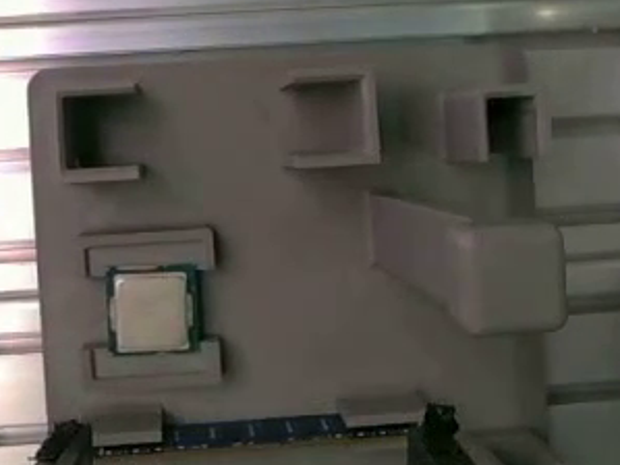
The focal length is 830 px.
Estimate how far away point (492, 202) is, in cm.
36.3
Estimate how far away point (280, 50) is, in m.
0.37
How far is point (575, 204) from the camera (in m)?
0.37
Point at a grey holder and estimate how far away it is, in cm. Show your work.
Pixel: (496, 277)
Edge pixels: (456, 321), (472, 222)
Span in the image = sqrt((472 - 456)**2 + (321 - 222)**2) = 100 px
True span ~ 2.8 cm
Distance = focal length * true span / span in the image = 830 * 2.8 / 100 = 23.2 cm
